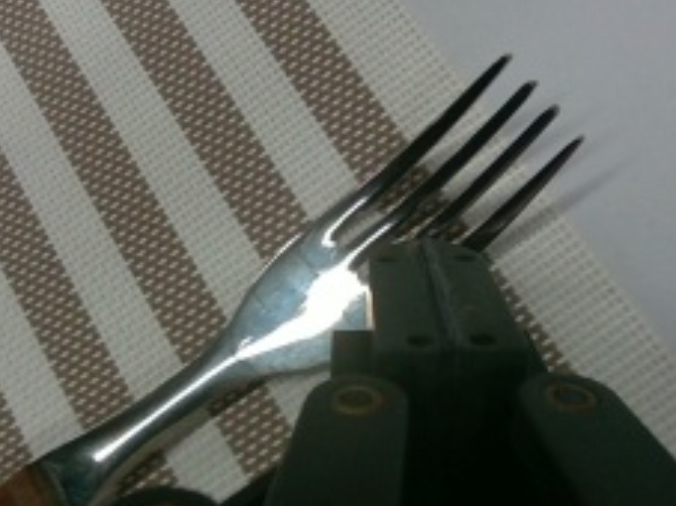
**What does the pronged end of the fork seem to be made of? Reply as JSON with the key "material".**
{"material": "metal"}

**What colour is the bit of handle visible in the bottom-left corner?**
Brown

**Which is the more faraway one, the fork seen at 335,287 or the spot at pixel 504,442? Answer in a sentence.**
When the fork seen at 335,287 and the spot at pixel 504,442 are compared by camera distance, the farther is the fork seen at 335,287.

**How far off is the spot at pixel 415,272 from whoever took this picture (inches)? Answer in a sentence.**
The picture puts the spot at pixel 415,272 at a depth of 3.5 inches.

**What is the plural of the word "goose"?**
Geese

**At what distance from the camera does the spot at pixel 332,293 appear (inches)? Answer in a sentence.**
The z-distance from the camera to the spot at pixel 332,293 is 4.6 inches.

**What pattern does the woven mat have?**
Wide stripes

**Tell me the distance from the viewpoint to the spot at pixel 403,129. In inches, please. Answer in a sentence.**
The range from the camera to the spot at pixel 403,129 is 4.7 inches.

